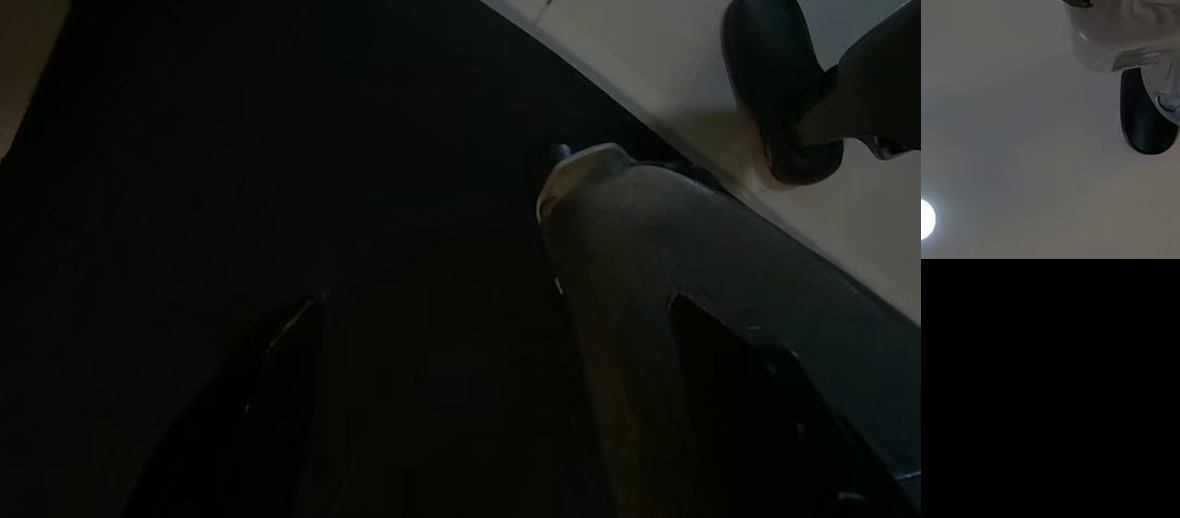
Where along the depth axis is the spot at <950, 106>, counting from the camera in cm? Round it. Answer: 62 cm
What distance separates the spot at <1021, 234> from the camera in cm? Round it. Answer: 61 cm
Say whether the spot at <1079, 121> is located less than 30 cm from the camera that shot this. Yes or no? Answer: no
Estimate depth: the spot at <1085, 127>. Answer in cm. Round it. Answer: 61 cm
